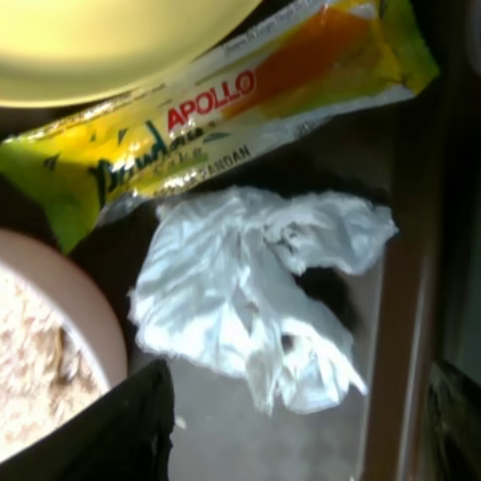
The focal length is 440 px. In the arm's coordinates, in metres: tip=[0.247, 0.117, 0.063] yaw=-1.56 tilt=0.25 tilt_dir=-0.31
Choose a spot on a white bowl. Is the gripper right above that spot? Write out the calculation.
White bowl: at (63, 289)
Spot straight below the gripper: (284, 320)
Offset right in the picture ≈ -0.064 m
Offset up in the picture ≈ 0.014 m
Picture right, in the arm's axes = (cos(yaw), sin(yaw)) = (cos(-1.56), sin(-1.56)) = (0.011, -1.000)
Picture up, in the arm's axes = (-sin(yaw), cos(yaw)) = (1.000, 0.011)
Move = offset right × picture right + offset up × picture up = -0.064 × (0.011, -1.000) + 0.014 × (1.000, 0.011) = (0.013, 0.064) m
Goal = tip + move = (0.247, 0.117) + (0.013, 0.064) = (0.260, 0.181) m
Distance to move = √(0.013² + 0.064²) = 0.065 m
Lined up (within 0.02 m)? 0.065 ≥ 0.02, so no
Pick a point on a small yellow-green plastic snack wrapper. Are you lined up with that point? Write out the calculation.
Small yellow-green plastic snack wrapper: at (333, 59)
Spot straight below the gripper: (284, 320)
Offset right in the picture ≈ 0.016 m
Offset up in the picture ≈ 0.081 m
Picture right, in the arm's axes = (cos(yaw), sin(yaw)) = (cos(-1.56), sin(-1.56)) = (0.011, -1.000)
Picture up, in the arm's axes = (-sin(yaw), cos(yaw)) = (1.000, 0.011)
Move = offset right × picture right + offset up × picture up = 0.016 × (0.011, -1.000) + 0.081 × (1.000, 0.011) = (0.081, -0.015) m
Goal = tip + move = (0.247, 0.117) + (0.081, -0.015) = (0.328, 0.102) m
Distance to move = √(0.081² + (-0.015)²) = 0.082 m
Lined up (within 0.02 m)? 0.082 ≥ 0.02, so no
